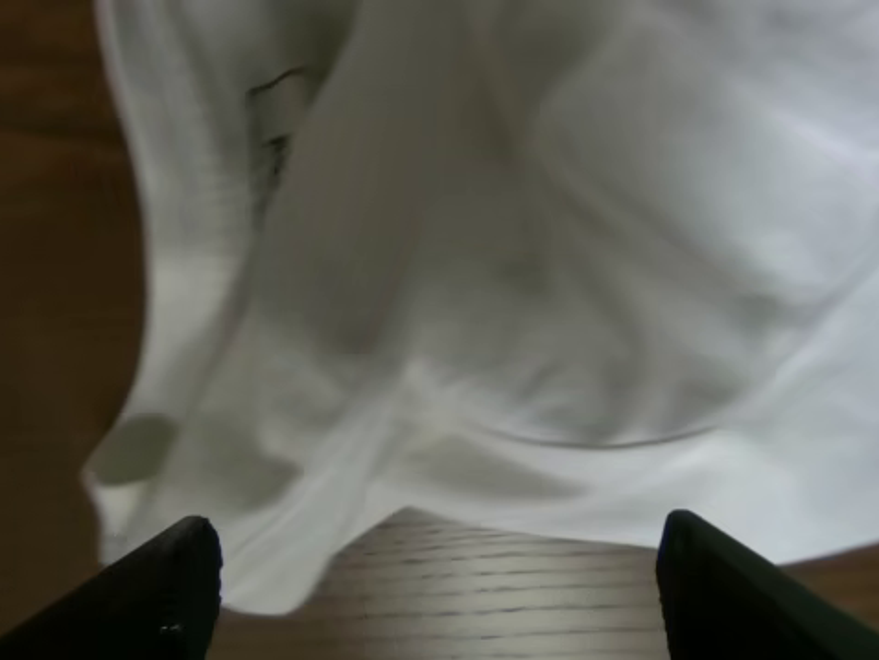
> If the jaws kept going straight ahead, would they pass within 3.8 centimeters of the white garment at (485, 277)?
yes
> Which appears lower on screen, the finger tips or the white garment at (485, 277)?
the finger tips
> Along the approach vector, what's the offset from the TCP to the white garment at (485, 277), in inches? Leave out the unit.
2.9
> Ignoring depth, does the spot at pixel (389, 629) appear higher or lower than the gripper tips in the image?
lower
